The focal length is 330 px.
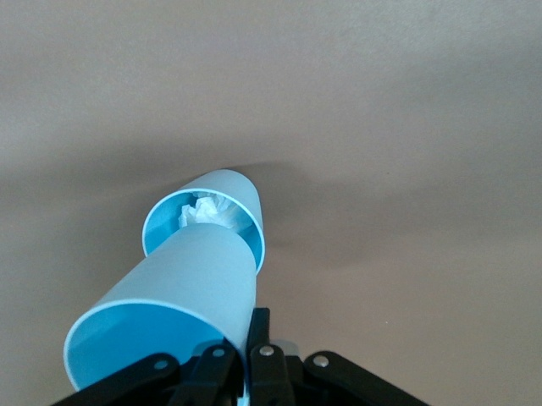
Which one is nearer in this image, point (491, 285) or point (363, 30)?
point (363, 30)

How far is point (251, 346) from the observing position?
125 millimetres

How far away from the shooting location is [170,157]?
26.4 cm

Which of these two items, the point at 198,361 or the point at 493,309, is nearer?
the point at 198,361

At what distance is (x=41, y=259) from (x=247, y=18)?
0.917 feet

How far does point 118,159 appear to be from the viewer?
0.877ft

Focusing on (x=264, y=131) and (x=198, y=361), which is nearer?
(x=198, y=361)

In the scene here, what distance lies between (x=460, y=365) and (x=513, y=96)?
25.9cm

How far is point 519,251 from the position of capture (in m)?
0.280

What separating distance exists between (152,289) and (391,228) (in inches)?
8.48

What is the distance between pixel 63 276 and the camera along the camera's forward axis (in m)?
0.308

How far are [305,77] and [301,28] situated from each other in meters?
0.033

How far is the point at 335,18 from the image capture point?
225mm

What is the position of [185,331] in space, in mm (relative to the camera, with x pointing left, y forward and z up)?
(49, 182, -71)

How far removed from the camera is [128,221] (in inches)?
11.13

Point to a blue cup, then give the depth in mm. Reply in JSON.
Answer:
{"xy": [169, 317], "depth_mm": 185}

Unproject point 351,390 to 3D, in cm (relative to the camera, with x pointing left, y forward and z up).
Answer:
(-2.3, 9.4, -5.4)

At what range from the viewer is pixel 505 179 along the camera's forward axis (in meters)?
0.259
